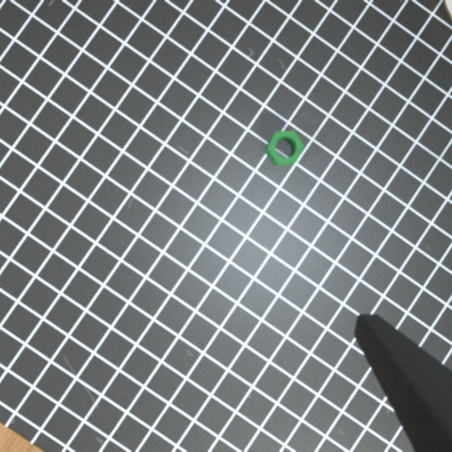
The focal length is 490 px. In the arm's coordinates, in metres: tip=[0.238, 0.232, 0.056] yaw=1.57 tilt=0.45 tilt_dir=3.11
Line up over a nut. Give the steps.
Nut: pixel (291, 140)
Spot straight below the gripper: (159, 285)
Gap right in the image: about 0.040 m
Gap up in the image: about 0.043 m
Image right, in the arm's axes = (cos(yaw), sin(yaw)) = (cos(1.57), sin(1.57)) = (0.001, 1.000)
Image up, in the arm's axes = (-sin(yaw), cos(yaw)) = (-1.000, 0.001)
Move = gap right * image right + gap up * image up = 0.040 * (0.001, 1.000) + 0.043 * (-1.000, 0.001) = (-0.043, 0.040) m
New position = tip + move = (0.238, 0.232) + (-0.043, 0.040) = (0.195, 0.272) m
Distance to move = sqrt((-0.043)^2 + 0.040^2) = 0.059 m
Lined up to begin with (within 0.02 m)? 0.059 >= 0.02, so no
